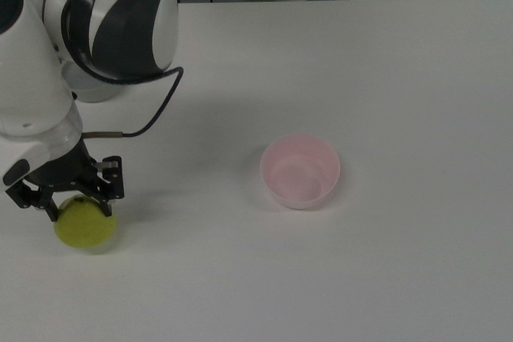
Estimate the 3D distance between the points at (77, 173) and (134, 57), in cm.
18.5
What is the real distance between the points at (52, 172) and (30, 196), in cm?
11.5
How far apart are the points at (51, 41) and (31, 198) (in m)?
0.269
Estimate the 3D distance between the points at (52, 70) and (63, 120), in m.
0.064
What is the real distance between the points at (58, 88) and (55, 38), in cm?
4.9
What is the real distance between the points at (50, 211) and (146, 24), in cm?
33.2
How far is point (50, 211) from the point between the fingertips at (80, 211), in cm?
4.1
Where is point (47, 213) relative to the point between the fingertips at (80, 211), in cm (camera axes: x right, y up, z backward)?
-3.1, -0.3, 3.2
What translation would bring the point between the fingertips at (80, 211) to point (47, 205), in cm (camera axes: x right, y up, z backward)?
-2.8, 0.7, 4.0
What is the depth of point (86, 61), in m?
0.625
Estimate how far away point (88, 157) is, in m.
0.729
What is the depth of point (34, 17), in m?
0.542
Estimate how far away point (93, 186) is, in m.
0.779
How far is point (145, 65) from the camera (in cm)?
61.3
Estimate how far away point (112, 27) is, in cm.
58.6
